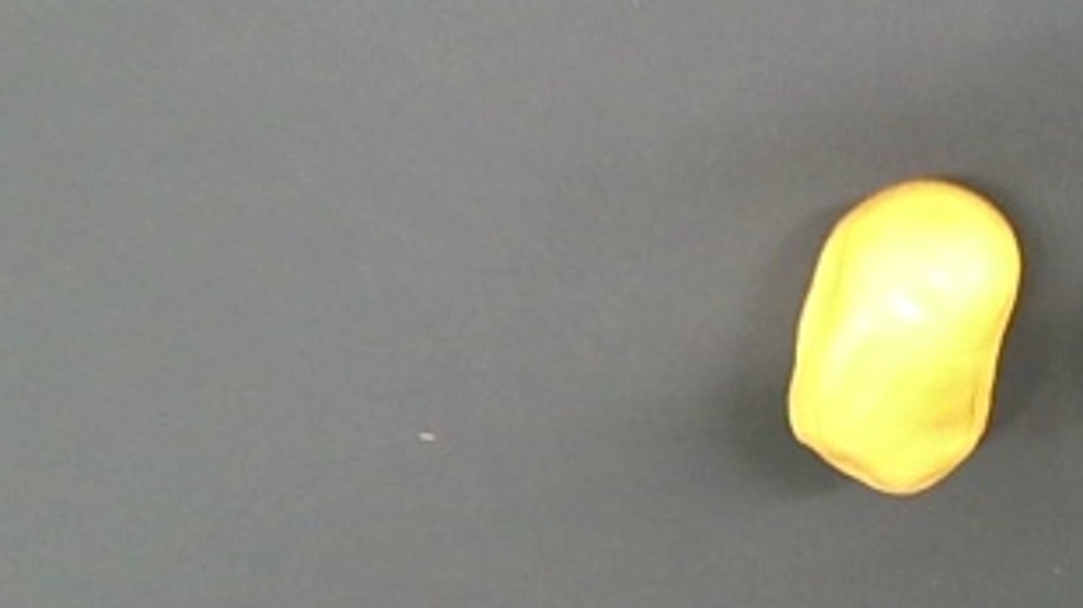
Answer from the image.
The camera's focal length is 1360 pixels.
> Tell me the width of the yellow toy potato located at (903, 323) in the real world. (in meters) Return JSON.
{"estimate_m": 0.058}
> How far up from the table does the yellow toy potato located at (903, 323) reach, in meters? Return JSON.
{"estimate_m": 0.043}
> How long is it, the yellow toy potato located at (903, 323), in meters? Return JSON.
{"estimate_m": 0.093}
